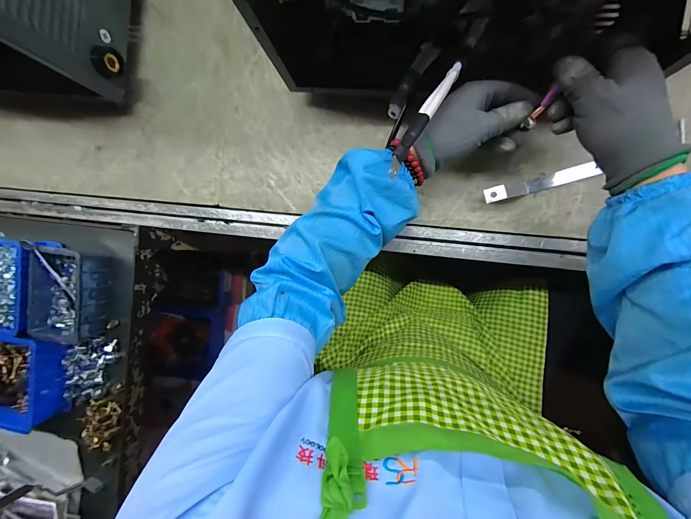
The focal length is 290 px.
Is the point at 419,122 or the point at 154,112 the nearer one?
the point at 419,122

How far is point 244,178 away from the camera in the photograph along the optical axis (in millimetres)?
461

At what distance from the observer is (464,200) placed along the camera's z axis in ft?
1.340

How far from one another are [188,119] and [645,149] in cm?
56.4

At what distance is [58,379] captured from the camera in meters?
0.492

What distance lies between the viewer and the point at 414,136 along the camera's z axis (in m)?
0.273

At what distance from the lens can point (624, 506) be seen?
191mm

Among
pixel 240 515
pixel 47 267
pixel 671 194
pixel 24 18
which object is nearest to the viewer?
pixel 240 515

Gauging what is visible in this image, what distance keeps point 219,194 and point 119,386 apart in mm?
363

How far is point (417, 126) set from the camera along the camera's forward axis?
0.276 m

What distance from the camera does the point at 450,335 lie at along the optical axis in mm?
529

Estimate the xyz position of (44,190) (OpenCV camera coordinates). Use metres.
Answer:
(-0.532, -0.122, 0.516)

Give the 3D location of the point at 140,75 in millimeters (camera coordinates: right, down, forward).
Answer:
(-334, -300, 476)

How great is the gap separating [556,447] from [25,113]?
871mm

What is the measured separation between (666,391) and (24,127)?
92.5 centimetres

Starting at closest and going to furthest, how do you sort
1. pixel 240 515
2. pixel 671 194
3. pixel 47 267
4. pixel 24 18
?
pixel 240 515
pixel 671 194
pixel 24 18
pixel 47 267

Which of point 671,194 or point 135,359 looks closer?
point 671,194

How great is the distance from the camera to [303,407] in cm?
22.4

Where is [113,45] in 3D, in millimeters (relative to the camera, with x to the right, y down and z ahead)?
(-339, -313, 426)

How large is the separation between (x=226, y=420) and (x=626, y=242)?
352mm

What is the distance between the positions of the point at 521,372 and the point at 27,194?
0.932 m

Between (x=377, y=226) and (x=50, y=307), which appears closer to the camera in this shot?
(x=377, y=226)

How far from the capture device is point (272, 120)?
449 millimetres
